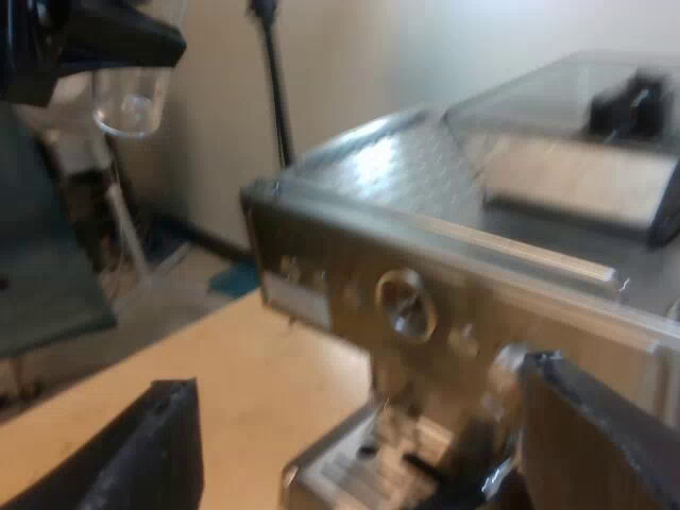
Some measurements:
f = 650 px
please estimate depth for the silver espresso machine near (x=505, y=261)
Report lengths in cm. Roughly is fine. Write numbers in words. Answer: thirty-two centimetres
